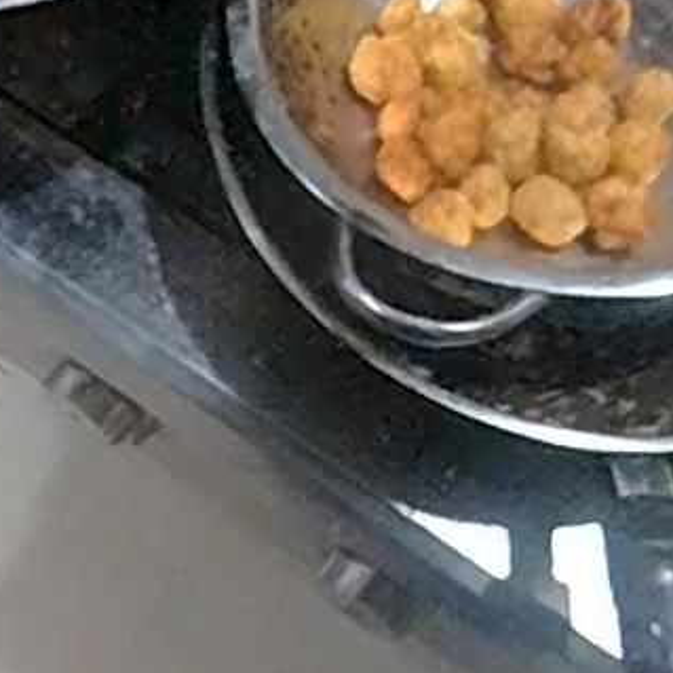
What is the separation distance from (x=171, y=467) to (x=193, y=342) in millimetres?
724

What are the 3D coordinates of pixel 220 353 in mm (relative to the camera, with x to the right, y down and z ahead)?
(-51, 7, 531)

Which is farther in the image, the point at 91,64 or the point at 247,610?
the point at 247,610

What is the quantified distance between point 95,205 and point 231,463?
71.0cm

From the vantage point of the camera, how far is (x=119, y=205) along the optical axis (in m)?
0.55

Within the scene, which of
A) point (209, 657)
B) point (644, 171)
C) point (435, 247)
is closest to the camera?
point (435, 247)

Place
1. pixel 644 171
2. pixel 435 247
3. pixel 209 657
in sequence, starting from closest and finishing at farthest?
1. pixel 435 247
2. pixel 644 171
3. pixel 209 657

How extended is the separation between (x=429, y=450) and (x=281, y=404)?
66 mm

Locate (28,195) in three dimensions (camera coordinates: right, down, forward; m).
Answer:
(-0.141, -0.065, 0.552)

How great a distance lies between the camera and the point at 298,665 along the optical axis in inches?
47.73

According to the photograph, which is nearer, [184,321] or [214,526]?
[184,321]

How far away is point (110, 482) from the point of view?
123.7 centimetres

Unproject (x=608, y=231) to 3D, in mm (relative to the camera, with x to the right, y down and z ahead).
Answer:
(113, -44, 511)

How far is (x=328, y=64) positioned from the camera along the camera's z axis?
555 millimetres

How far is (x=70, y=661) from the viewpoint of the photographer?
121.3cm

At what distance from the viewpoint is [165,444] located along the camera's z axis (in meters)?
1.24

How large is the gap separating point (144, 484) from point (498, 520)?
2.514 feet

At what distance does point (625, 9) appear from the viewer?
56.6cm

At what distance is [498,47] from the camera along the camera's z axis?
569 mm

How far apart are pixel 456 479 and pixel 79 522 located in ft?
2.58

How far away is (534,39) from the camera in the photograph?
567 mm

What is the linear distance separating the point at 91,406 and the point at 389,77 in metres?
0.23

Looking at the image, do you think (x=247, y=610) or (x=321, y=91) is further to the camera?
(x=247, y=610)
